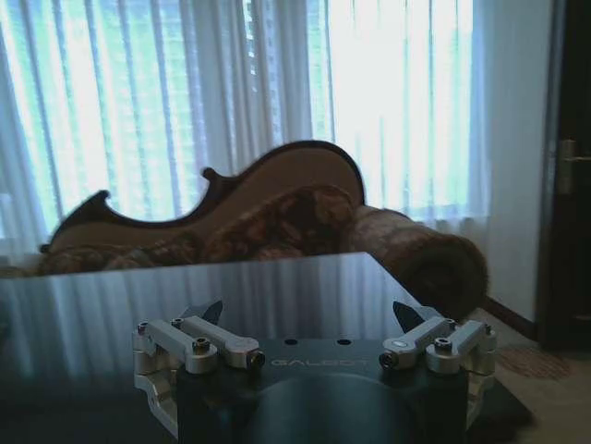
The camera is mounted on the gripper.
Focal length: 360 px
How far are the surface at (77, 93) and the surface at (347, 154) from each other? 1.78 meters.
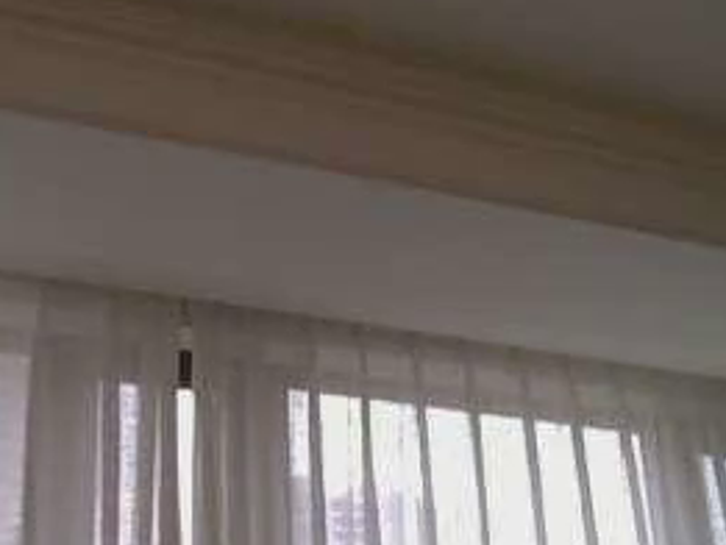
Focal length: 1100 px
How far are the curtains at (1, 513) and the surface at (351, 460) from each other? 0.97 meters.
